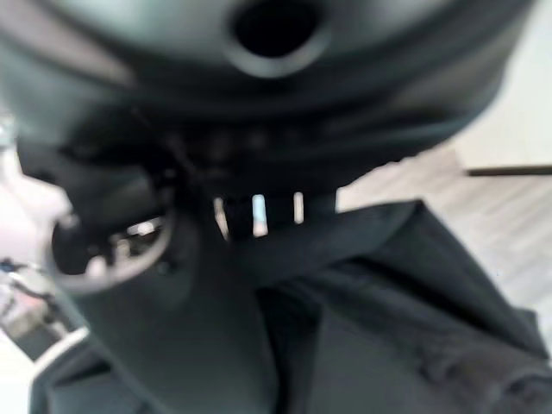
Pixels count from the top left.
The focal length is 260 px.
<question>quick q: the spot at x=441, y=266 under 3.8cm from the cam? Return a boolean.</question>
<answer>false</answer>
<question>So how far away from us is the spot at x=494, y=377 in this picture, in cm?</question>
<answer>Estimated at 7.0cm.</answer>
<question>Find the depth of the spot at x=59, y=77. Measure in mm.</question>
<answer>It's 49mm away.</answer>
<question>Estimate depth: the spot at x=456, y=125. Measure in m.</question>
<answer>About 0.065m from the camera.</answer>
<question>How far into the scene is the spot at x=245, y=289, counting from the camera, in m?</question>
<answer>Maybe 0.080m.</answer>
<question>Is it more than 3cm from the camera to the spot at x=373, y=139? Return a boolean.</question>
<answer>true</answer>
